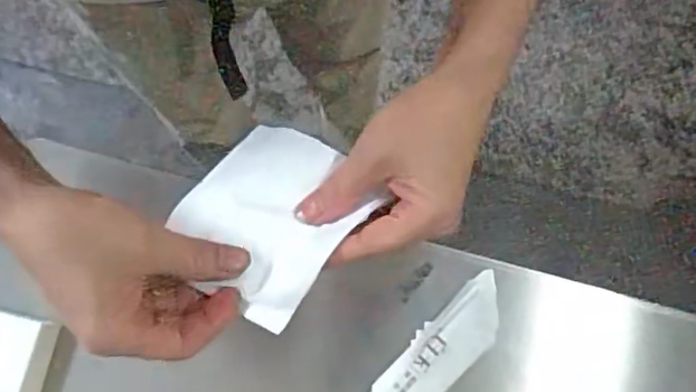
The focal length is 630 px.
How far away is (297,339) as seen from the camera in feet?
2.126

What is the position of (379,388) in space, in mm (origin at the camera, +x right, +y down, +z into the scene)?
(27, 161, 530)

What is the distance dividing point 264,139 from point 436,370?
0.248 meters

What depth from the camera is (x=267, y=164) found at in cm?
39.6

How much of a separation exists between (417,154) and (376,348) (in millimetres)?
281

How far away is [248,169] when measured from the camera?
397 millimetres

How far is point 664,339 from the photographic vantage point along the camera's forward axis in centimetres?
69.2

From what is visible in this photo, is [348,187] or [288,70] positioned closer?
[348,187]

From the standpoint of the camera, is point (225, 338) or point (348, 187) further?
point (225, 338)

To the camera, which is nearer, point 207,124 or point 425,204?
point 425,204

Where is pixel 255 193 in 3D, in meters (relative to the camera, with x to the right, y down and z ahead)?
(-0.057, -0.002, 0.391)

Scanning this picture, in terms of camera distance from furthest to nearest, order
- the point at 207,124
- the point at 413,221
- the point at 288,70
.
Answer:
the point at 288,70 → the point at 207,124 → the point at 413,221

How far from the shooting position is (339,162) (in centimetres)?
38.0

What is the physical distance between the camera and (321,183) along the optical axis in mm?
377

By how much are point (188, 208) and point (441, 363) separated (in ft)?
0.832

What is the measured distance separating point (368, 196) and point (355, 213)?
0.49 inches

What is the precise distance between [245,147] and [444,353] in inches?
9.74

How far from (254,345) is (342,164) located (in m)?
0.345

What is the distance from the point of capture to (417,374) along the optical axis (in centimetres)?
51.8

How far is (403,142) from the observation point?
14.04 inches

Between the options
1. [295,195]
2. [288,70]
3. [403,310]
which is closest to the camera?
[295,195]

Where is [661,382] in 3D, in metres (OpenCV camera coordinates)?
(0.337, 0.200, 0.679)

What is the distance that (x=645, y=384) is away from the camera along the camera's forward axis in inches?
27.06
